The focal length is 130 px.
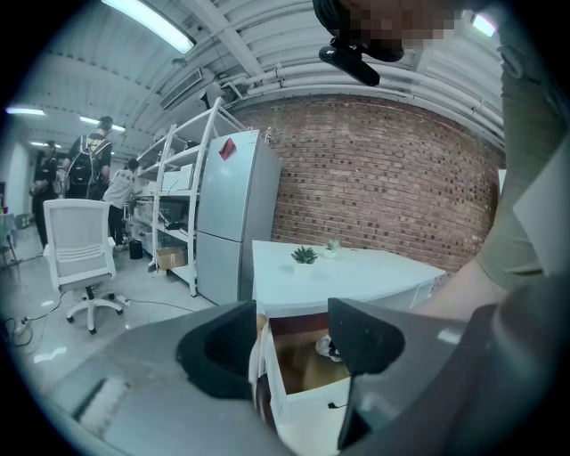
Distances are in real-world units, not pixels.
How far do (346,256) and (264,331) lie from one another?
58.3 cm

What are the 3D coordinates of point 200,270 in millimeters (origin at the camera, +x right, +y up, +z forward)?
(-779, -363, 1058)

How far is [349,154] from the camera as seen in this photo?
1146 millimetres

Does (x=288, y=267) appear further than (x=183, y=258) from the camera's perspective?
No

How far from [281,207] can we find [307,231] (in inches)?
14.70

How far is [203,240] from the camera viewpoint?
3.346ft

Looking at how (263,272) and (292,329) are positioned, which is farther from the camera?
(292,329)

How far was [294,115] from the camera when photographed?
1.29 metres

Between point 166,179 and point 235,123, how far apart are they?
3.491ft

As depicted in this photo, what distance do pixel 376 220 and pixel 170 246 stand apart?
2.53m

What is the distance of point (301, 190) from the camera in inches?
52.35

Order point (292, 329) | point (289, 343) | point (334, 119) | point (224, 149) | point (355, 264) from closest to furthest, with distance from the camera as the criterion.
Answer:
point (289, 343)
point (292, 329)
point (355, 264)
point (224, 149)
point (334, 119)

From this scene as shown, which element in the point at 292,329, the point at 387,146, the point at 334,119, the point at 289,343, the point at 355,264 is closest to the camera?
the point at 289,343

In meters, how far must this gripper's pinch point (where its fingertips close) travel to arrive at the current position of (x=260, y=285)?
0.22

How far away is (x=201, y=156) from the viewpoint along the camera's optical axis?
3.138ft

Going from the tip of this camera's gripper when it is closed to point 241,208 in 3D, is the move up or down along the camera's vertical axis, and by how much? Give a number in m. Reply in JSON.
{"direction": "up", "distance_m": 0.199}

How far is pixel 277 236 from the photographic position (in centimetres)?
144.1

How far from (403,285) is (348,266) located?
0.747ft

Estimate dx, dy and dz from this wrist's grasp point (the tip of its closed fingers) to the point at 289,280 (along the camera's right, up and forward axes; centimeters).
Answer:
(-0.4, -8.4, 23.7)

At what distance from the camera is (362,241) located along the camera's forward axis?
116.6 cm

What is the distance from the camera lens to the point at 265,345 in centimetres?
28.2

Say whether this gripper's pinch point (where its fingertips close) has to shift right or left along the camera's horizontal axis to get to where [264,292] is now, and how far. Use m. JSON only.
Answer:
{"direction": "left", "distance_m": 0.059}

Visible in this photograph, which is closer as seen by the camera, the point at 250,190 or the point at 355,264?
the point at 355,264

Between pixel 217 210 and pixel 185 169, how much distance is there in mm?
668

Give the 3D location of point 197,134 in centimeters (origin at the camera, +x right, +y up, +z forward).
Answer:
(-113.4, 121.0, 128.4)

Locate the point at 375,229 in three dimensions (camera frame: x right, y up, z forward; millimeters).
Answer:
(817, 6, 1119)

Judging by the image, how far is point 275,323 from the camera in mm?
393
